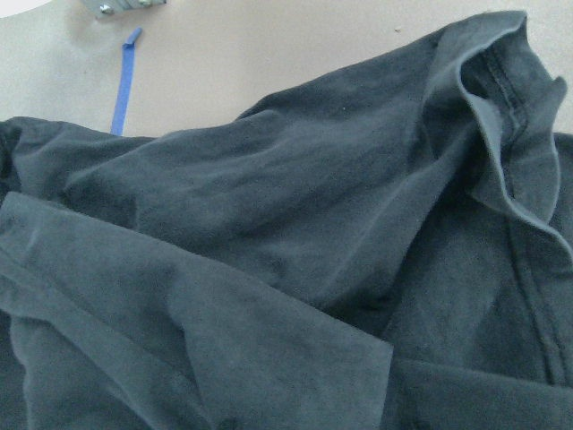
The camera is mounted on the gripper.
* **viewer distance to the surface at (538, 124):** 7 inches
* **how much farther the surface at (136, 43) is than the surface at (389, 205):** 5 inches
* **depth at the surface at (31, 176):** 10 inches
* **Euclidean distance the surface at (31, 176) to the surface at (389, 205):** 8 inches
